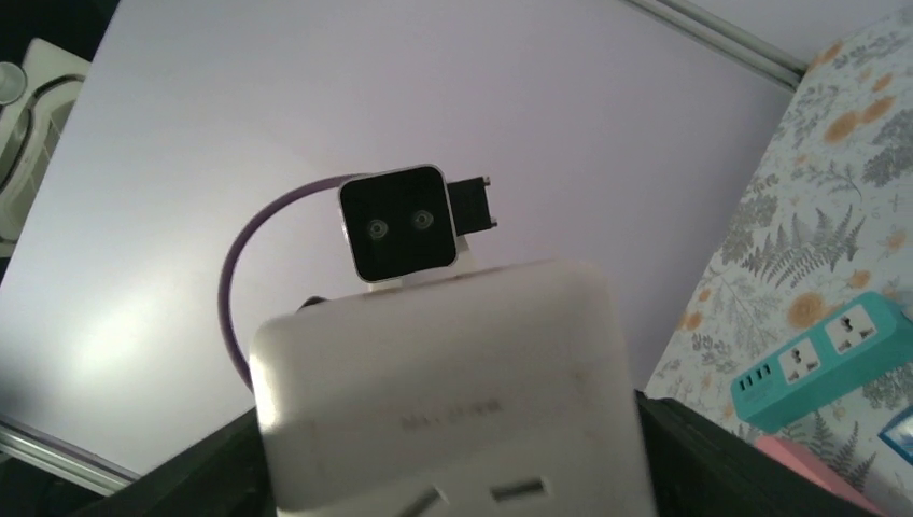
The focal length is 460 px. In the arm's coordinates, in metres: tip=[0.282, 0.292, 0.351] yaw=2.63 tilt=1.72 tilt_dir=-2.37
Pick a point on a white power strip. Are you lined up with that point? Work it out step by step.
White power strip: at (441, 388)
Spot straight below the gripper: below the image
Error right in the image: about 0.012 m
Error up in the image: about -0.019 m, ignoring height (the point only appears above the landing spot because of the viewpoint)
Image right, in the arm's axes = (cos(yaw), sin(yaw)) = (cos(2.63), sin(2.63)) = (-0.872, 0.490)
Image up, in the arm's axes = (-sin(yaw), cos(yaw)) = (-0.490, -0.872)
Move = error right * image right + error up * image up = 0.012 * (-0.872, 0.490) + (-0.019) * (-0.490, -0.872) = (-0.001, 0.022) m
Target = tip + move = (0.282, 0.292) + (-0.001, 0.022) = (0.281, 0.314) m
Length of the move = sqrt((-0.001)^2 + 0.022^2) = 0.022 m
Lined up (within 0.02 m)? 0.022 >= 0.02, so no
